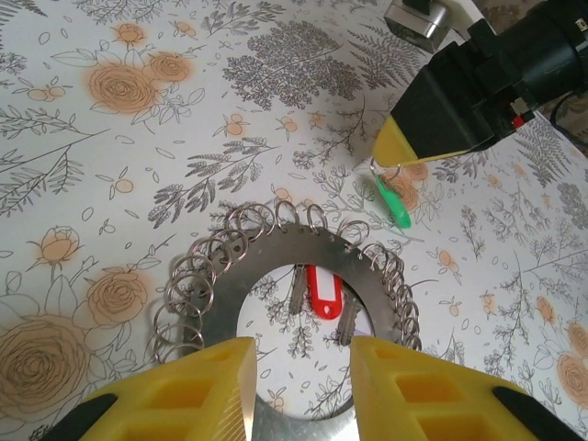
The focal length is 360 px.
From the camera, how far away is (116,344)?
0.168 metres

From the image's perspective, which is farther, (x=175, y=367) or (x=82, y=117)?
(x=82, y=117)

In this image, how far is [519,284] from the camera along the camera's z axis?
306 mm

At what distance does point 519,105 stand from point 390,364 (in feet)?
0.662

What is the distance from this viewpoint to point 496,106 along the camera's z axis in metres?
0.219

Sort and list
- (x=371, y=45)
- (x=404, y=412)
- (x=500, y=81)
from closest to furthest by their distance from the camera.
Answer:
(x=404, y=412)
(x=500, y=81)
(x=371, y=45)

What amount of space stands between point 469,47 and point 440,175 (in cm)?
13.7

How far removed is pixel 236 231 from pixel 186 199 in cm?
3.6

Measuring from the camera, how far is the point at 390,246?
0.267 m

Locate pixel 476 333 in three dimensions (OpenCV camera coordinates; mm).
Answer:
(131, 82, 260)

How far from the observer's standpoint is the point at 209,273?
202mm

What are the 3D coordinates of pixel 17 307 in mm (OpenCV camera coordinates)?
(-126, 39, 159)

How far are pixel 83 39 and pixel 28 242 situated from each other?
0.154 meters

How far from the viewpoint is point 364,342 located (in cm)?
8.4

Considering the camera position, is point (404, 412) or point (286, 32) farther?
point (286, 32)

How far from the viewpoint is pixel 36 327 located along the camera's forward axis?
0.158m

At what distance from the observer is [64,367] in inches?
6.13

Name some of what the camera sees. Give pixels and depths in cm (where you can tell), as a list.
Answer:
- green plastic-headed key (393,204): 27.6 cm
- large flat silvery keyring (304,246)
